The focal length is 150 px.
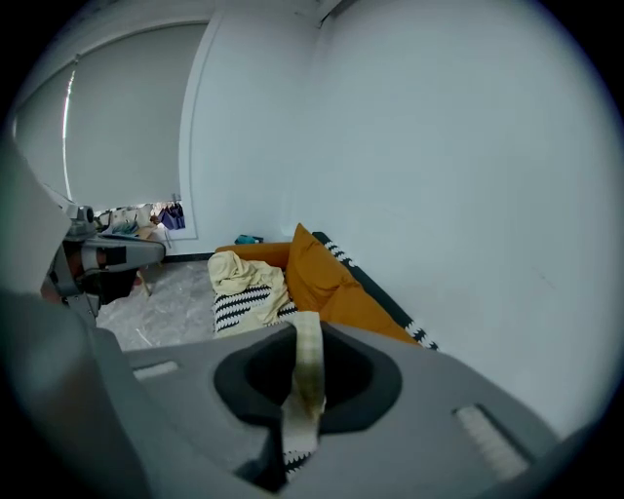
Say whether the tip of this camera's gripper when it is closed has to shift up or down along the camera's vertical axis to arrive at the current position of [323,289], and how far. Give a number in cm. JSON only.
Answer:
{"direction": "down", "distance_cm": 11.1}

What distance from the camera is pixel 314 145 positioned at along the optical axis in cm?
99.8

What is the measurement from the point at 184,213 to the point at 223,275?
92.5cm

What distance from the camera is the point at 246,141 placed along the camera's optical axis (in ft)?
3.429

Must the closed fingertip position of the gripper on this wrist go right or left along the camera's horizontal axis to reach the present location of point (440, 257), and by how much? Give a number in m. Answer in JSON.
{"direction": "right", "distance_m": 0.411}

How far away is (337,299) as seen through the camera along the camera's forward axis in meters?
0.490

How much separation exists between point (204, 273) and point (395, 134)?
5.819 ft

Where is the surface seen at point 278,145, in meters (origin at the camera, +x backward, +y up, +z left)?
(-1.174, 0.953, 0.326)

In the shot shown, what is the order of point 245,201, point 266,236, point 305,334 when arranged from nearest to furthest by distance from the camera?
1. point 305,334
2. point 245,201
3. point 266,236

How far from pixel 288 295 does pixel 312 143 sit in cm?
112.5

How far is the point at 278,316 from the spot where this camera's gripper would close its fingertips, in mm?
656

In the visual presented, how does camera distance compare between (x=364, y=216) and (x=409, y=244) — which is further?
(x=364, y=216)

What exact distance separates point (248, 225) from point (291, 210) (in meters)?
0.480

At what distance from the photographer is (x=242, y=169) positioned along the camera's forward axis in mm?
1157

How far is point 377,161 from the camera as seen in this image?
562 mm

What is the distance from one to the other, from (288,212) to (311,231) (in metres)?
0.512

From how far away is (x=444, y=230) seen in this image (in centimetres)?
36.9

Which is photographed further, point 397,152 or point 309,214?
point 309,214

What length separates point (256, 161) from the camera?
3.852 ft

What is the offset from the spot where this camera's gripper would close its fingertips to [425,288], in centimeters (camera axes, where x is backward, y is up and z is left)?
(-32.3, -8.5, -39.4)

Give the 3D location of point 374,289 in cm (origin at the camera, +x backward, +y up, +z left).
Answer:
(-59.0, -17.4, -26.0)

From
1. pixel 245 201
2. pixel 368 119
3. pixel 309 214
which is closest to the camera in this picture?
pixel 368 119

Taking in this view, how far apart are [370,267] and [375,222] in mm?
205

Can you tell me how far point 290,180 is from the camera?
1.388m

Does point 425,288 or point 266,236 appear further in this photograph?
point 266,236

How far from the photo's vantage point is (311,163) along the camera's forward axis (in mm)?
1052

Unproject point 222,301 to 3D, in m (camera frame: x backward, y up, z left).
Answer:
(-0.684, -0.279, 0.481)
